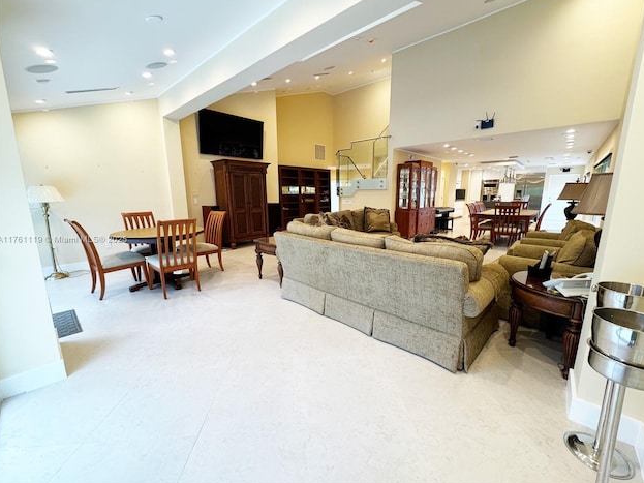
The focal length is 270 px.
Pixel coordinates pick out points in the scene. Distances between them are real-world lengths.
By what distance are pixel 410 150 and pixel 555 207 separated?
8163 mm

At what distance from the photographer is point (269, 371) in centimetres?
209

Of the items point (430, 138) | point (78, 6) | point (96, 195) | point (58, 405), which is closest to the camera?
point (58, 405)

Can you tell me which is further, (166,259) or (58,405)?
(166,259)

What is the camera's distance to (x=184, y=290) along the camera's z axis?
3.86 metres

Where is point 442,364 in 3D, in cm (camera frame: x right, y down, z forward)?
(93, 94, 205)

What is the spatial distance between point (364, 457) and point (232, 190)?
5496 millimetres

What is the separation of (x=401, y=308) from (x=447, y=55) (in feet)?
18.7

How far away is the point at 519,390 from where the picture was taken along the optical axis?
184cm

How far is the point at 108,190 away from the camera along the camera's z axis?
5.01 metres

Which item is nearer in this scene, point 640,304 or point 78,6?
point 640,304

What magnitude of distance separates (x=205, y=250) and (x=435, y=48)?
606 centimetres

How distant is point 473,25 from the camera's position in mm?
5026

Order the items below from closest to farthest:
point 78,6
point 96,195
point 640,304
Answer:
point 640,304 < point 78,6 < point 96,195

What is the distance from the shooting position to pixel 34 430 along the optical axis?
5.32ft

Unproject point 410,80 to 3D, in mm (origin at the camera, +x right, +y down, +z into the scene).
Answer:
(1995, -3615, 5972)

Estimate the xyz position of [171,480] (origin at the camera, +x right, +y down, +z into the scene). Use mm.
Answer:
(-726, 1150, 1315)

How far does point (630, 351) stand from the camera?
99cm

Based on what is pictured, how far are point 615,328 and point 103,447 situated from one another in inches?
98.4

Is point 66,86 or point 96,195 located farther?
point 96,195

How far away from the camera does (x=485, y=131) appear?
16.9 ft

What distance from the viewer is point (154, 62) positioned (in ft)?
11.5

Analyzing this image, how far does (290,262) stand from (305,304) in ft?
1.71
